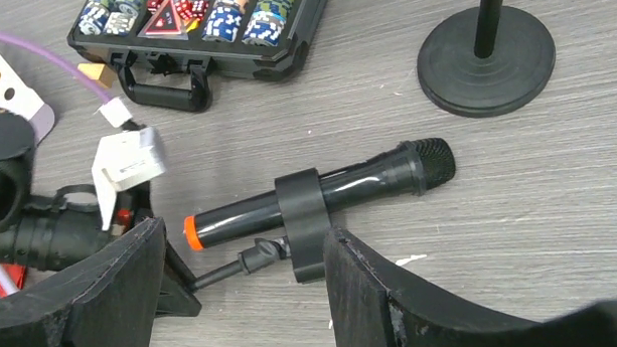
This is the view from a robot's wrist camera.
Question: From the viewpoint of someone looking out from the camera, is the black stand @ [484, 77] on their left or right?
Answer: Right.

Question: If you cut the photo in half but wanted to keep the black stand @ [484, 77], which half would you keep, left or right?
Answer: Right.

